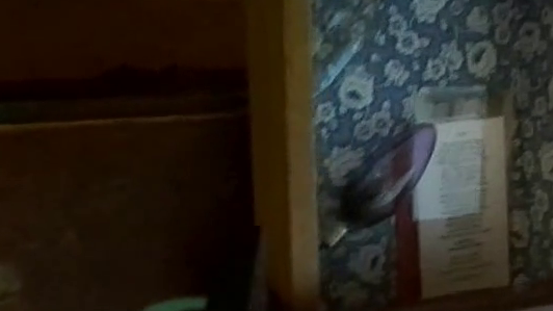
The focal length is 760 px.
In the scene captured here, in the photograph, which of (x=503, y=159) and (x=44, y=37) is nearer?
(x=503, y=159)

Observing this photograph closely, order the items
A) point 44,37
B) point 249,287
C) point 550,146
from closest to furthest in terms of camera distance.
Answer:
point 249,287 → point 550,146 → point 44,37

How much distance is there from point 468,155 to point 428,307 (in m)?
0.135

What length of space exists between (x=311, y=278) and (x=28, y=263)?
0.503ft

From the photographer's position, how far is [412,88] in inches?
17.70

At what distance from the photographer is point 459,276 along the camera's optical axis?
0.477m

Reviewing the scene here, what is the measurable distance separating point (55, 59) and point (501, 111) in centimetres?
93.6

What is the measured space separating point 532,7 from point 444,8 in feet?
0.176

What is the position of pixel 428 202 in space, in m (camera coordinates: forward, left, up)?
(0.465, -0.094, -0.029)

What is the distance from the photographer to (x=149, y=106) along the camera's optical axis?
0.431 meters

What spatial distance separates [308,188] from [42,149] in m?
0.145

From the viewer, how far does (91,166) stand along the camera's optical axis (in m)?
0.421

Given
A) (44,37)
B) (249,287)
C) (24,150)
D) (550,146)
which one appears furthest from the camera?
(44,37)

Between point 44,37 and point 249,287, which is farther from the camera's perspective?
point 44,37

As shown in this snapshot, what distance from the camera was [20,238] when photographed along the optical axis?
41.6cm

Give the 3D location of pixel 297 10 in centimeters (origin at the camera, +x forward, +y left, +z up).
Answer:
(36.8, -1.1, 7.0)

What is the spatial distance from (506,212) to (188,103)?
8.39 inches

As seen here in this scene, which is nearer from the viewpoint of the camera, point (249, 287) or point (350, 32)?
point (249, 287)

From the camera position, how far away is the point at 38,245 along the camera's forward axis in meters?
0.419

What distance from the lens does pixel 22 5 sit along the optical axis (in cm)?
123.4

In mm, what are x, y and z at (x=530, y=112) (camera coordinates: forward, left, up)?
(466, -159, 27)

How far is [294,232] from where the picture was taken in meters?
0.382

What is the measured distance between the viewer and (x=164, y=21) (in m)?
1.289
